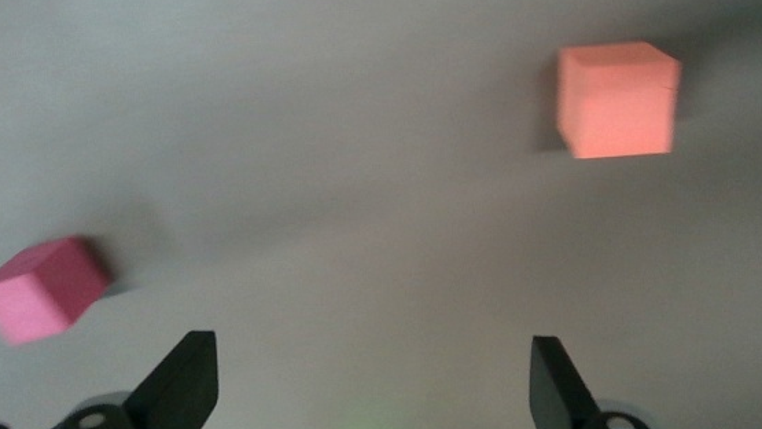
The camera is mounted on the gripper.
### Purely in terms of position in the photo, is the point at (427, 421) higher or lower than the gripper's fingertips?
lower

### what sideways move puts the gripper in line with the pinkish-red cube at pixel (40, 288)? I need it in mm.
286 mm left

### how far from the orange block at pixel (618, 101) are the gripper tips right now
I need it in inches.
9.8 in

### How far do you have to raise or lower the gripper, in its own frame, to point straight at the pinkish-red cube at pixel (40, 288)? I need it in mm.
60 mm down

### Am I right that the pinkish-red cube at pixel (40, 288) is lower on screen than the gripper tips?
no

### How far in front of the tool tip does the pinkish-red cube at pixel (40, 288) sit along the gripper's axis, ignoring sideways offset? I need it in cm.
25.6 cm

